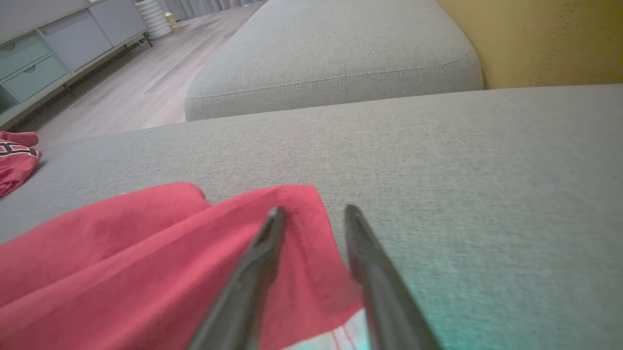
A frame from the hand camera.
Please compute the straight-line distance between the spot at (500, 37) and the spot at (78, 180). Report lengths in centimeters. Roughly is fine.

59 cm

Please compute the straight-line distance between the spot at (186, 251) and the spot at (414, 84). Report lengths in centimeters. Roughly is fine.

39 cm

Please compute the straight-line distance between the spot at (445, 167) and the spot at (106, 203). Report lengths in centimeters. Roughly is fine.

20 cm

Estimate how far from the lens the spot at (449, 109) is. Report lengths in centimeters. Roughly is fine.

21 cm

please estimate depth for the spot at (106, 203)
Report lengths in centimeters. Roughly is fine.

12 cm

